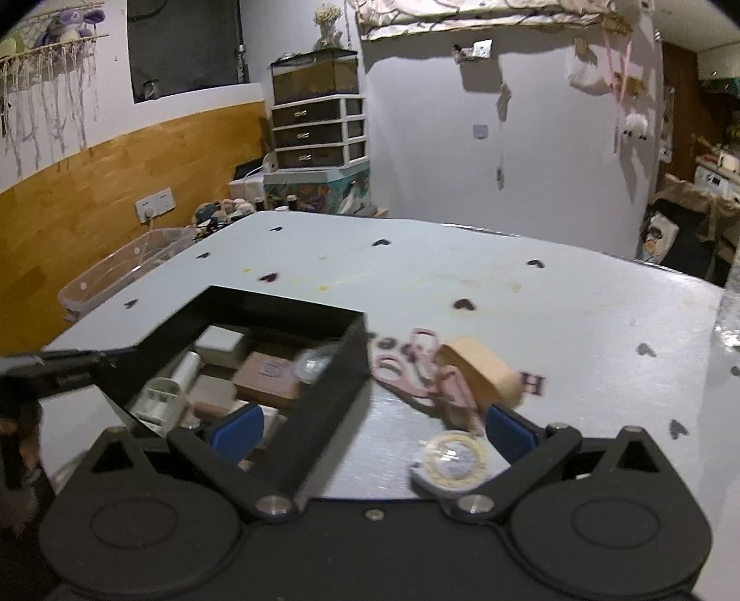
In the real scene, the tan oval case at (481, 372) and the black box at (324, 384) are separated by 0.121 m, point to point.
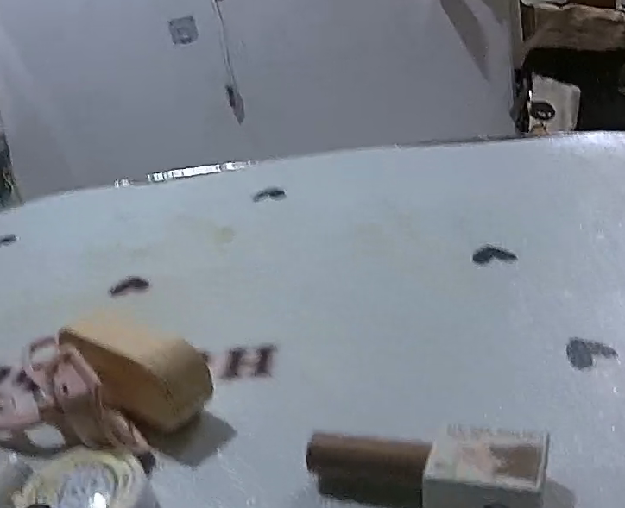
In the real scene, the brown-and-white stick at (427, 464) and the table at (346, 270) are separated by 0.200 m, point to point.
